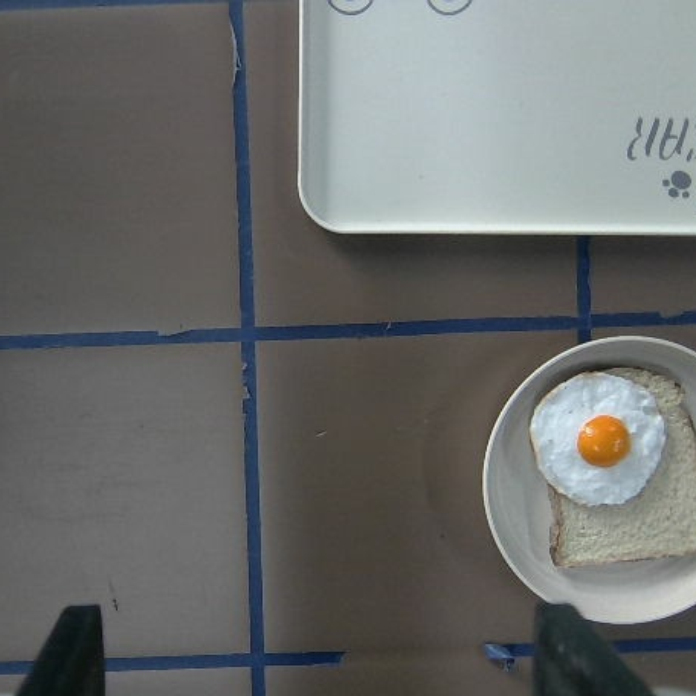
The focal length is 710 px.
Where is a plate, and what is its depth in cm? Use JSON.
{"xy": [641, 591], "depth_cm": 50.2}
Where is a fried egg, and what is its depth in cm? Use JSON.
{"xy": [597, 431], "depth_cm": 47.6}
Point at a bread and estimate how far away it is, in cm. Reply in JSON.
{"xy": [661, 522], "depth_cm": 49.4}
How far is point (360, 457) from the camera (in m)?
0.51
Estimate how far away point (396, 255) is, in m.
0.50
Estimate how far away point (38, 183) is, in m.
0.50
